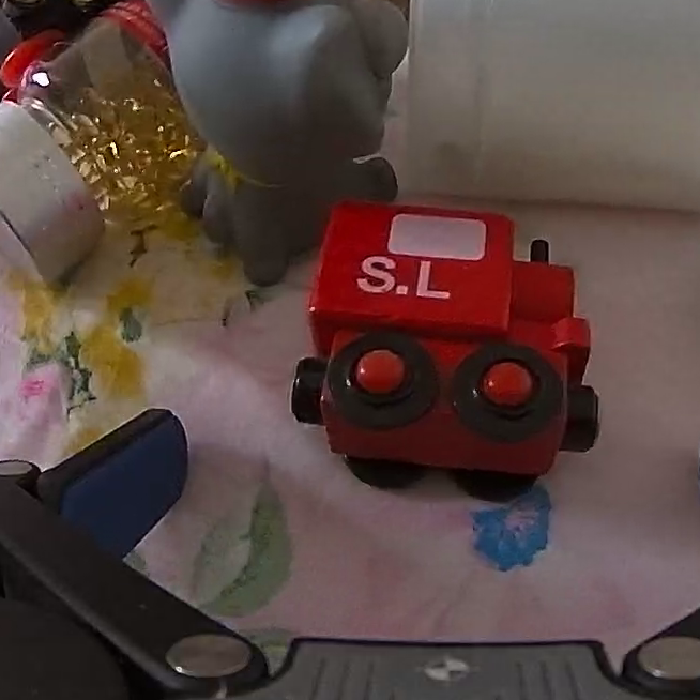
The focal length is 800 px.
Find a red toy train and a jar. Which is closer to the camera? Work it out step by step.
Red toy train: pixel (452, 349), depth: about 13.7 cm
Jar: pixel (95, 141), depth: about 15.9 cm
Comparison: 13.7 < 15.9
Answer: red toy train
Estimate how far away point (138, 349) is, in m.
0.16
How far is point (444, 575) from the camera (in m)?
0.14
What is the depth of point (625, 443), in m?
0.15
